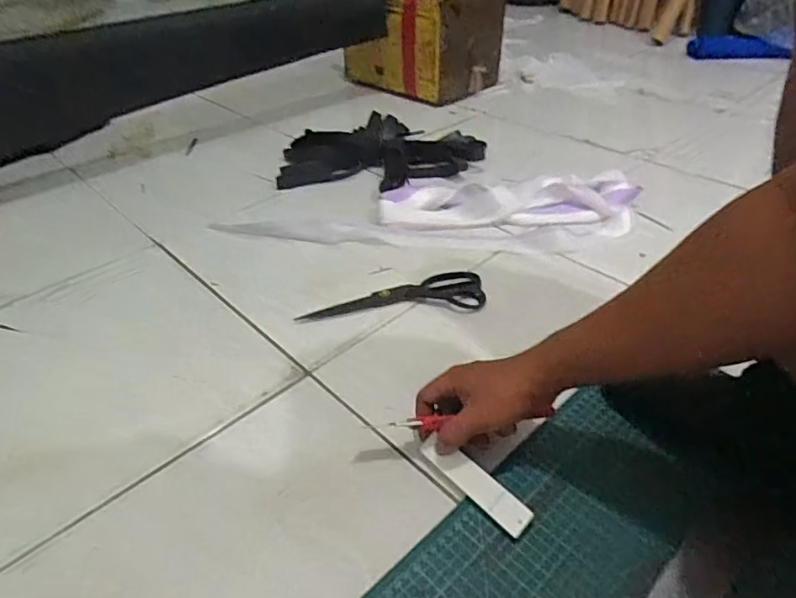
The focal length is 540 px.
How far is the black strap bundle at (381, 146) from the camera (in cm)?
102.4
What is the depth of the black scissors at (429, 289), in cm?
69.4
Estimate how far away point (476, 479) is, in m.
0.47
